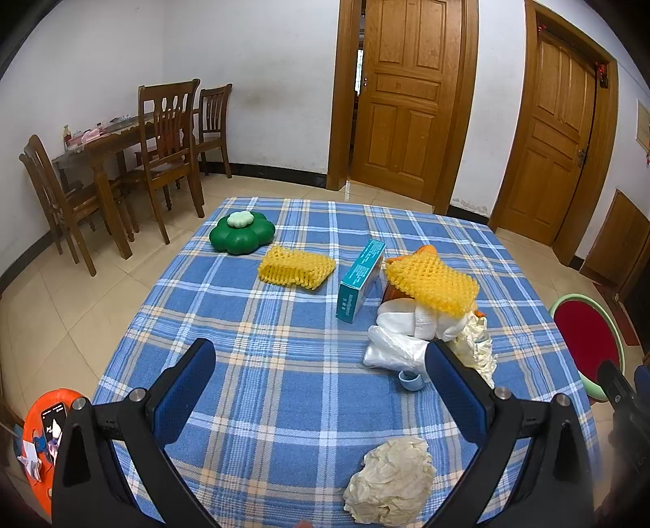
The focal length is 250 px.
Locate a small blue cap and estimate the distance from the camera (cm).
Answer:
(410, 380), 17.7 cm

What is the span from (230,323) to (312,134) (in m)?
1.885

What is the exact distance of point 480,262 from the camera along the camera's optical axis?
13.66 inches

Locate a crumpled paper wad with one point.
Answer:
[390,483]

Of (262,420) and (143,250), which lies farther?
(143,250)

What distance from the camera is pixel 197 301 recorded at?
0.261 metres

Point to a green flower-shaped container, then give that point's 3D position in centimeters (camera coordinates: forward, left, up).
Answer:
(240,234), at (32.6, 11.1, 4.7)

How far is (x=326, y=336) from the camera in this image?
24.0 cm

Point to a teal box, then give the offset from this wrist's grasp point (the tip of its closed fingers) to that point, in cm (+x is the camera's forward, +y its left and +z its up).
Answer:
[360,280], offset (10.0, -3.6, 2.4)

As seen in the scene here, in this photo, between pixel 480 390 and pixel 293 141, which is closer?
pixel 480 390

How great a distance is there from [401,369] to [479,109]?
1804 mm

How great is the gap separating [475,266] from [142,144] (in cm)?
141.7

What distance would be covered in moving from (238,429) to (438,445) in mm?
162

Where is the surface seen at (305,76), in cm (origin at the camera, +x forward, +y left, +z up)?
(147.3, 12.2, 144.6)

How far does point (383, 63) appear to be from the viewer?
144.4cm

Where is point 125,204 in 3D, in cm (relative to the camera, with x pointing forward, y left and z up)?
(121.1, 126.9, 41.8)

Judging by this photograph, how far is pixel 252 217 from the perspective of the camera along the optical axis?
0.345 metres

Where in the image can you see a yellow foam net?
(433,284)

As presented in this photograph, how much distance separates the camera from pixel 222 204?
17.93 inches

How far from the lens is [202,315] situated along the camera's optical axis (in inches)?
9.72

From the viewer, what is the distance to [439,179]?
1753mm
